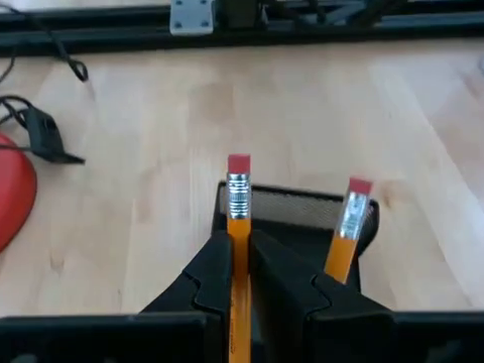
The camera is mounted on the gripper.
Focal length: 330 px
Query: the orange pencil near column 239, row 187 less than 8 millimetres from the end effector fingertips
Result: no
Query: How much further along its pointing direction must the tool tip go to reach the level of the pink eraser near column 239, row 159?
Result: About 0.7 centimetres.
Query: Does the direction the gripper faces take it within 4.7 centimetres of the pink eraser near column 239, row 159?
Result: yes
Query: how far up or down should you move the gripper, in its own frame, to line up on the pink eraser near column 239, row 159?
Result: 2.7 centimetres up.
